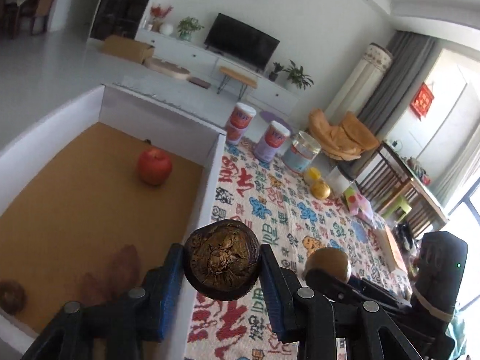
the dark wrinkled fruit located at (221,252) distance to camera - 4 inches
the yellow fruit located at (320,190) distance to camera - 26 inches
